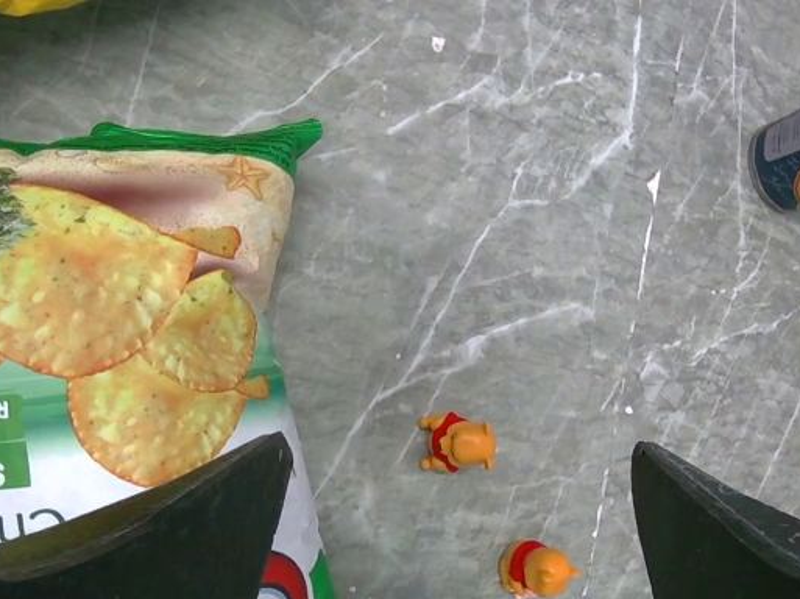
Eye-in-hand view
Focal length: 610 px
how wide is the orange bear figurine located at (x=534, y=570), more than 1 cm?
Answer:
yes
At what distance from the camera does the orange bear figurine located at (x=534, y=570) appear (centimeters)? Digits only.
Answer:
33
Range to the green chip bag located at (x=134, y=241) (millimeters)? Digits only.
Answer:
204
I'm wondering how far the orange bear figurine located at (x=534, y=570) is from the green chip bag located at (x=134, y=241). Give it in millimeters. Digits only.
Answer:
242
